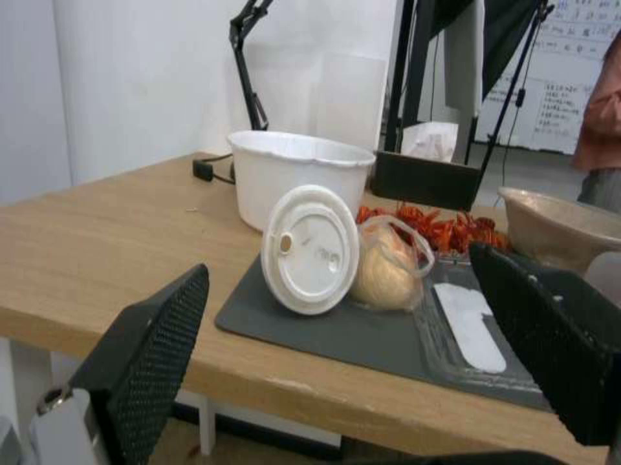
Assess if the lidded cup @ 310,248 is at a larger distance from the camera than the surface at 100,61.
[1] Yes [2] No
[2] No
